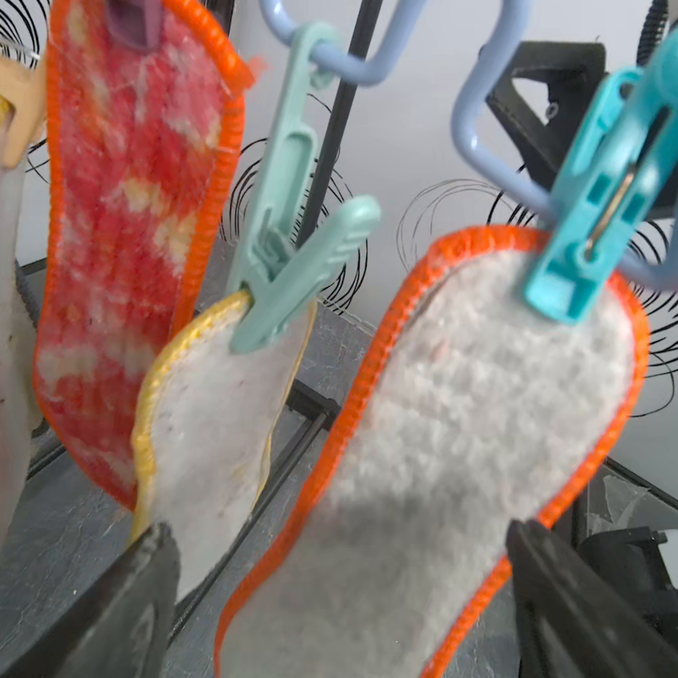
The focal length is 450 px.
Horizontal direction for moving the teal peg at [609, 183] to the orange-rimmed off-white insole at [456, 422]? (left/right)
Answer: left
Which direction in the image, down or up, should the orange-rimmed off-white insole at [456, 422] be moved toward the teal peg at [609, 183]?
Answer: up
